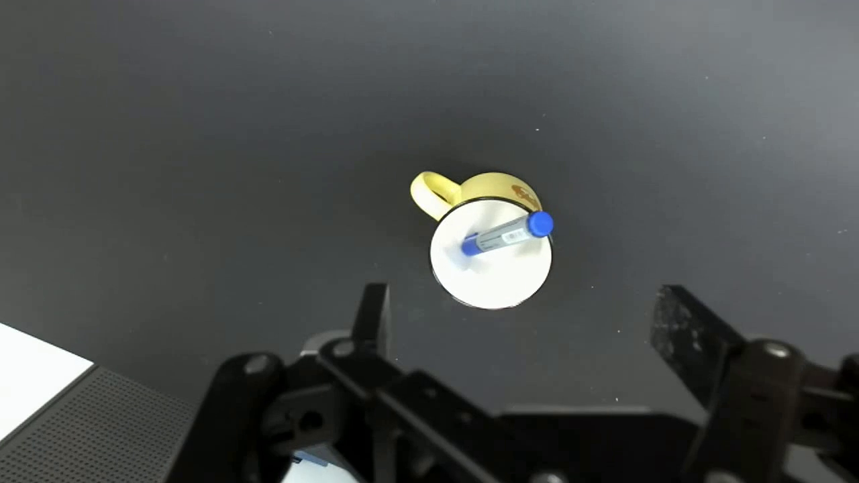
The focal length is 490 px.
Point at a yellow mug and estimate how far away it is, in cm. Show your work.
Position in the image: (427, 186)
Edges: (411, 195), (537, 197)
Size in pixels = √((537 − 411)² + (197 − 195)²) = 126 px
True size ≈ 10.2 cm
Distance from the camera = focal length × true size ÷ size in pixels = 490 × 10.2 ÷ 126 = 39.7 cm
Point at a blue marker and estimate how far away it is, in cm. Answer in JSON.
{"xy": [532, 227], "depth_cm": 33.0}
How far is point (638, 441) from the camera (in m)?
0.088
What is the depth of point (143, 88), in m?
0.456
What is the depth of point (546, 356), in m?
0.511
